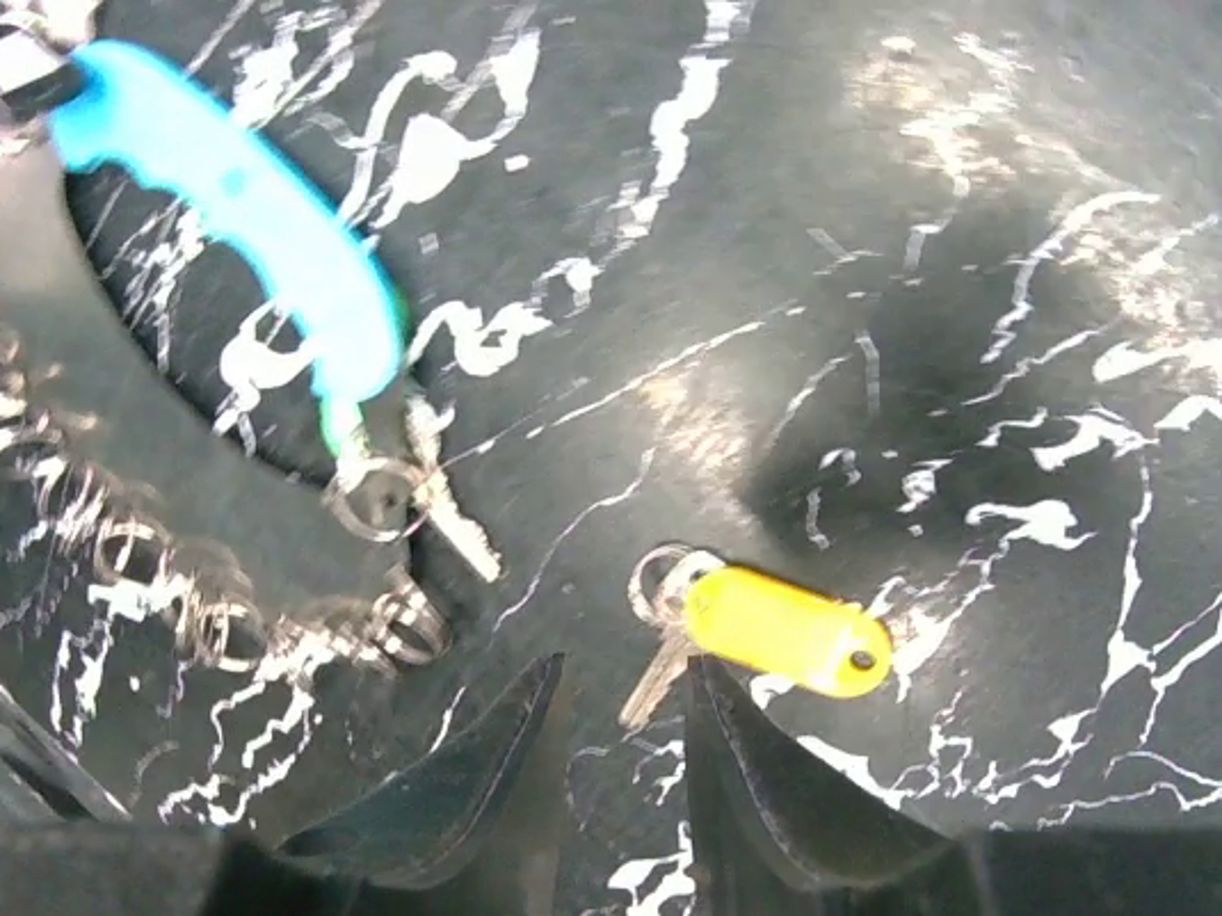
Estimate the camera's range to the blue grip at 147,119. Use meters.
It's about 0.217 meters away.
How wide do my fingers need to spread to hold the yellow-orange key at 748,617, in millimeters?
20 millimeters or so.
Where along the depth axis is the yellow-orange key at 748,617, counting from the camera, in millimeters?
About 208 millimeters from the camera.
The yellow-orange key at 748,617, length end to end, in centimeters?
I'd put the yellow-orange key at 748,617 at 5.0 centimeters.
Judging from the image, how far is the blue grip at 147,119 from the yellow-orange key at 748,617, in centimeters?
Around 19.0 centimeters.
